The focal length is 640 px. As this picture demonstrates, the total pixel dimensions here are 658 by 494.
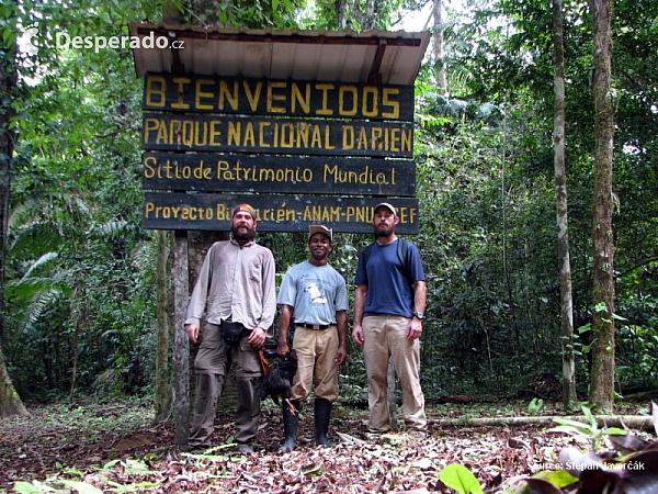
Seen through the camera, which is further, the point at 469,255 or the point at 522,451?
the point at 469,255

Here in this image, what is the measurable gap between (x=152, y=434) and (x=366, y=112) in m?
3.91

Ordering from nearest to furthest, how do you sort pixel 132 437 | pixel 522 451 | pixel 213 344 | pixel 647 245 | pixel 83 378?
pixel 522 451 < pixel 213 344 < pixel 132 437 < pixel 647 245 < pixel 83 378

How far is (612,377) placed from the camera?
7.07 m

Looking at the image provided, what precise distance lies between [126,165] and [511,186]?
787 centimetres

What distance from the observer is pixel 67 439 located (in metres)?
7.43

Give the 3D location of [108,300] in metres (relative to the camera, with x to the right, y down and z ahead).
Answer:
(-4.83, 1.16, 13.90)

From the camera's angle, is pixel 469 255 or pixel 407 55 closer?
pixel 407 55

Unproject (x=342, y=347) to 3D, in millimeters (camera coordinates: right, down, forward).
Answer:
(120, 882, 5586)

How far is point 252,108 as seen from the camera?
5.96 metres

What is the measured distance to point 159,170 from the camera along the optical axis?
5730 mm

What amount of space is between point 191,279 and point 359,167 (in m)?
2.08

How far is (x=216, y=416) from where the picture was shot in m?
6.63

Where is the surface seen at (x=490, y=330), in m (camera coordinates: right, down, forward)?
(2.83, 1.47, 11.12)

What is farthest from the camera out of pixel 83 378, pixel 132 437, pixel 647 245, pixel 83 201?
pixel 83 378

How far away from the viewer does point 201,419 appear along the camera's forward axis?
523cm

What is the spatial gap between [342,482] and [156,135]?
3.69 metres

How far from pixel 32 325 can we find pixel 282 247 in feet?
29.9

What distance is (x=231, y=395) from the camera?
7.00 m

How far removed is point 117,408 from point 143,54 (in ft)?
24.9

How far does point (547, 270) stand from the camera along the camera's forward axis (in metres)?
10.4

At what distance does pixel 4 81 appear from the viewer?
9.55 metres

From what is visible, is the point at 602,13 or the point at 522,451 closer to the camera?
the point at 522,451
